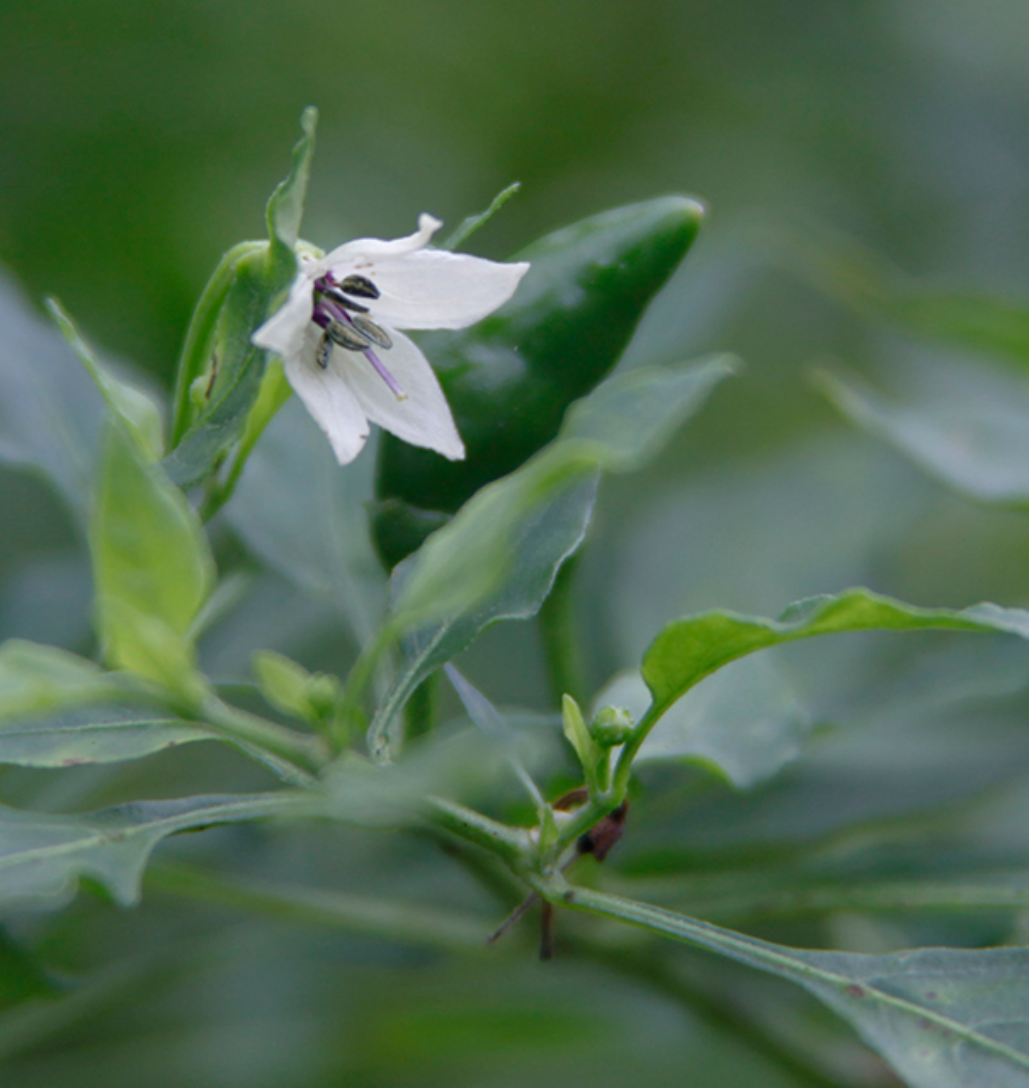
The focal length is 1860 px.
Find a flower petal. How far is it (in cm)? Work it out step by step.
Position in the image: (439, 288)
Edge pixels: (334, 269), (517, 283)
Size in pixels = sqrt((517 - 334)^2 + (283 - 269)^2) = 184 px
Real size: about 1.2 cm
Distance = focal length * real size / size in pixels = 1860 * 1.2 / 184 = 12.1 cm
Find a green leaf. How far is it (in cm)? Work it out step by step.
Position in the image: (529, 522)
Edge pixels: (369, 740), (713, 359)
Size in pixels = sqrt((713 - 369)^2 + (740 - 359)^2) = 513 px
Real size: about 3.3 cm
Distance = focal length * real size / size in pixels = 1860 * 3.3 / 513 = 12.0 cm
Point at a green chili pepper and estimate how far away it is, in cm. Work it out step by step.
Position in the image: (531, 361)
Edge pixels: (375, 538), (674, 198)
Size in pixels = sqrt((674 - 375)^2 + (538 - 198)^2) = 453 px
Real size: about 3.1 cm
Distance = focal length * real size / size in pixels = 1860 * 3.1 / 453 = 12.7 cm
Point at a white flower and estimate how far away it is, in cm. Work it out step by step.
Position in the image: (369, 340)
Edge pixels: (315, 419), (451, 255)
Size in pixels = sqrt((451 - 315)^2 + (419 - 255)^2) = 213 px
Real size: about 1.4 cm
Distance = focal length * real size / size in pixels = 1860 * 1.4 / 213 = 12.2 cm
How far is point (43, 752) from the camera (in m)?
0.12
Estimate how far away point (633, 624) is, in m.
0.17
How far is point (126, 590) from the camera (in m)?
0.10
